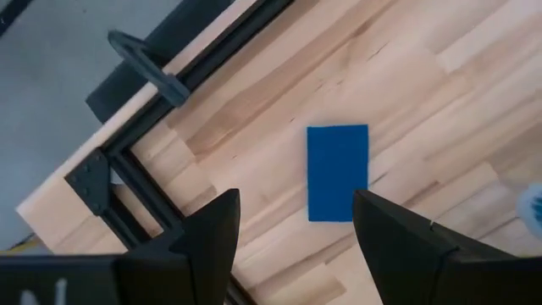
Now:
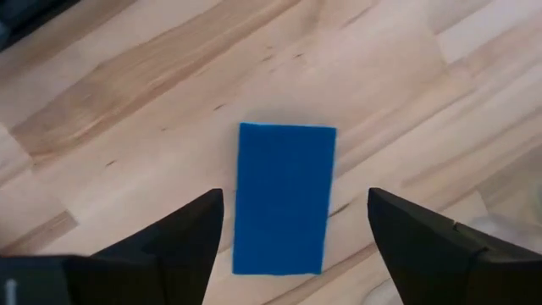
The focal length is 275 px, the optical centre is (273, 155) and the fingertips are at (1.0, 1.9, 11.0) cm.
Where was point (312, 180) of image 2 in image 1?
[355, 160]
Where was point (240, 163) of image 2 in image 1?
[308, 152]
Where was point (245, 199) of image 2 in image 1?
[312, 175]
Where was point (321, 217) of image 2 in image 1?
[364, 183]
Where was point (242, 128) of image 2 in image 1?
[308, 130]
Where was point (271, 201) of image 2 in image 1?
[329, 174]
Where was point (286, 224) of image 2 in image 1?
[340, 189]
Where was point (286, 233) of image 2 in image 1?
[341, 195]
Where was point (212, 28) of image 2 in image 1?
[285, 74]
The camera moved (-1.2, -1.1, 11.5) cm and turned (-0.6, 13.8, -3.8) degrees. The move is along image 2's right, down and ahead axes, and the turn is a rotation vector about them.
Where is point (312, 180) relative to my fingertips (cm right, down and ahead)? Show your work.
Match in image 1: (355, 160)
Lens distortion: small
With the camera's turn undone = (355, 160) rotated by (0.6, -13.8, 3.8) degrees = (286, 160)
Parallax in x = 286 − 312 = -26 px
Pixels from centre = 286 − 273 = 13 px
Depth = (focal length × move right − pixels from centre × move ahead) / parallax = (275 × (-1.2) − 13 × 11.5) / (-26) = (-330 − 149.5) / (-26) = -479.5 / (-26) = 18.4 cm
Right of the camera = (x − centre x) × depth / focal length = (312 − 273) × 18.4 / 275 = 2.6 cm
Down from the camera = (y − centre y) × depth / focal length = (180 − 155) × 18.4 / 275 = 1.7 cm
From the fingertips = (right, down, depth) − fingertips = (2.6, 1.7, 18.4) − (1.0, 1.9, 11.0) = (1.6, -0.2, 7.4) cm
Between the fingers? no
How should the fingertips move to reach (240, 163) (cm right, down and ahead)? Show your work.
Match in image 1: (308, 152)
Lens distortion: small
With the camera's turn undone = (308, 152) rotated by (0.6, -13.8, 3.8) degrees = (242, 149)
Parallax in y = 149 − 163 = -14 px
Pixels from centre = 149 − 155 = -6 px
Depth = (focal length × move down − pixels from centre × move ahead) / parallax = (275 × (-1.1) − (-6) × 11.5) / (-14) = (-302.5 − (-69)) / (-14) = -233.5 / (-14) = 16.7 cm
Right of the camera = (x − centre x) × depth / focal length = (240 − 273) × 16.7 / 275 = -2.0 cm
Down from the camera = (y − centre y) × depth / focal length = (163 − 155) × 16.7 / 275 = 0.5 cm
From the fingertips = (right, down, depth) − fingertips = (-2.0, 0.5, 16.7) − (1.0, 1.9, 11.0) = (-3.0, -1.4, 5.7) cm
Between the fingers? no
